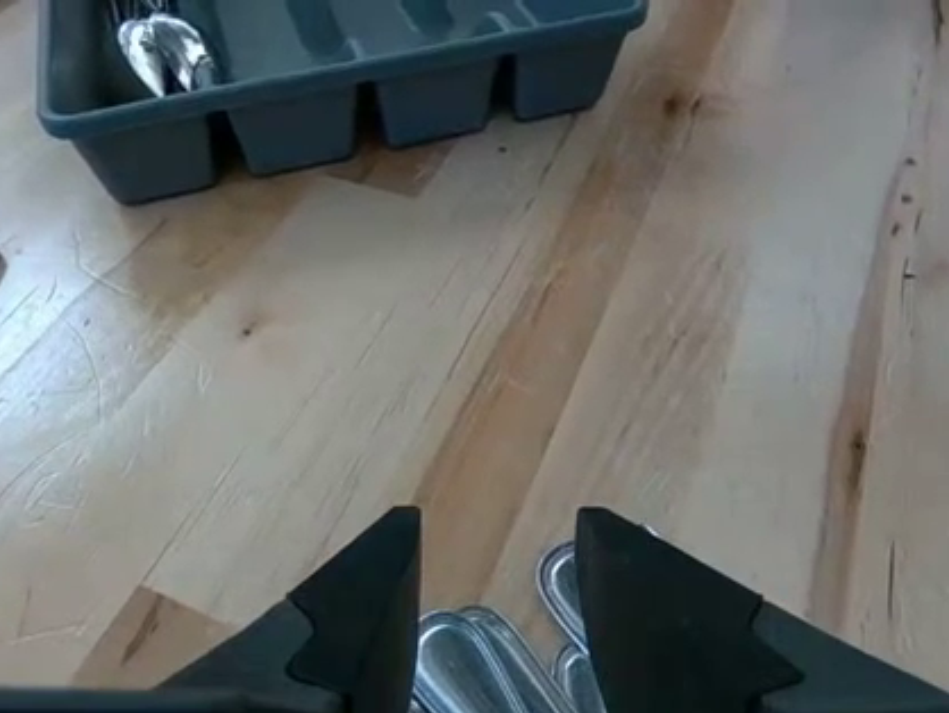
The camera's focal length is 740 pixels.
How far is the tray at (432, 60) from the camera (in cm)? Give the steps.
Physical size ~ 22.2 cm
Opposite edges: (39, 102), (593, 102)
Size in pixels = 593 - 39 = 554 px
Depth = focal length * physical size / size in pixels = 740 * 22.2 / 554 = 29.7 cm
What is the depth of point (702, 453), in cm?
21.6
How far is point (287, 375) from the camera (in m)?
0.240
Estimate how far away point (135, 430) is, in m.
0.228
